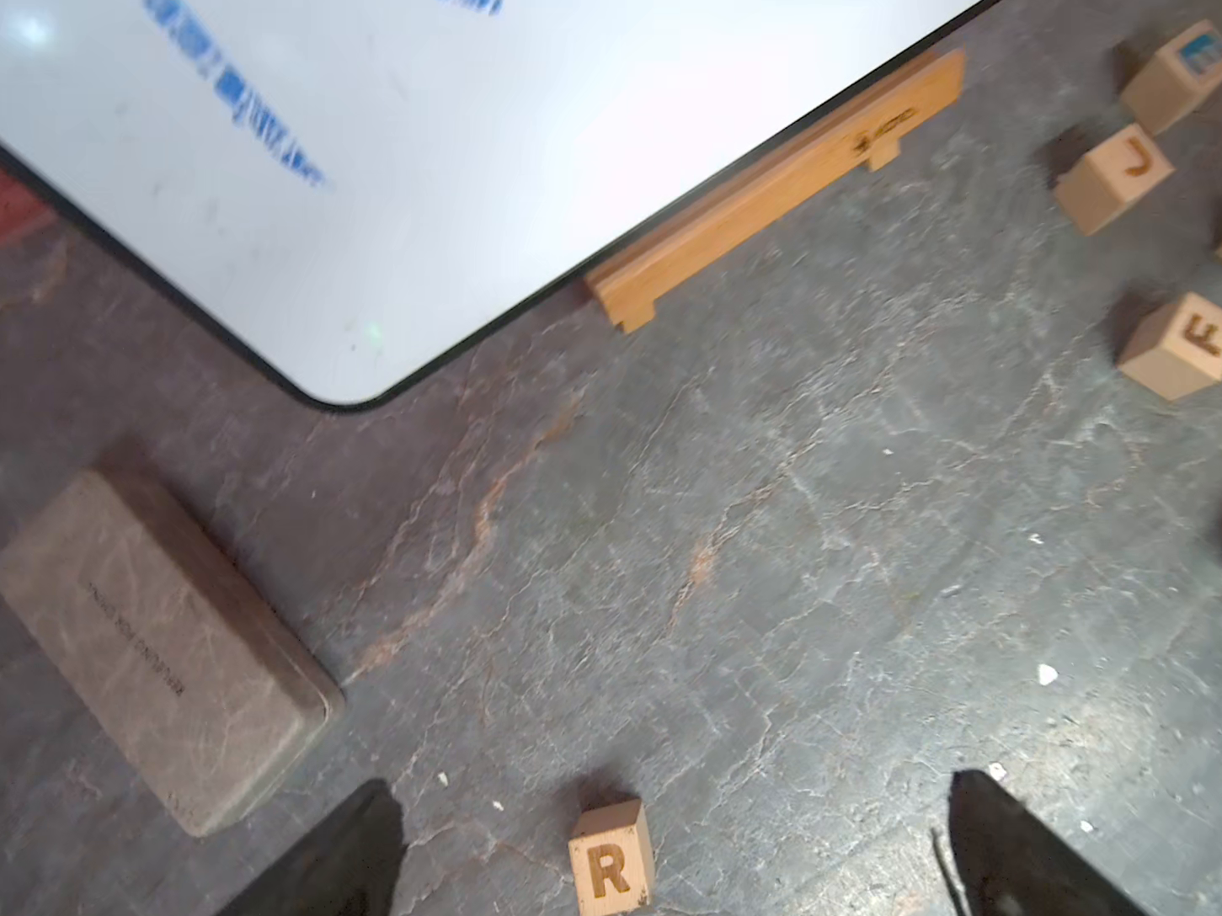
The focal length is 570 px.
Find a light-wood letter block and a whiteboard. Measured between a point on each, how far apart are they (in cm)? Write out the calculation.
Light-wood letter block: pixel (610, 845), depth ~ 23.5 cm
Whiteboard: pixel (357, 154), depth ~ 18.3 cm
Gap across the image ~ 25.2 cm
Depth gap = 23.5 - 18.3 = 5.2 cm
Straight-line distance = sqrt(gap across the image**2 + depth gap**2) = sqrt(25.2**2 + 5.2**2) = 25.7 cm
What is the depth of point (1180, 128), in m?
0.304
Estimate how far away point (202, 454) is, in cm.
30.0
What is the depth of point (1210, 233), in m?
0.295
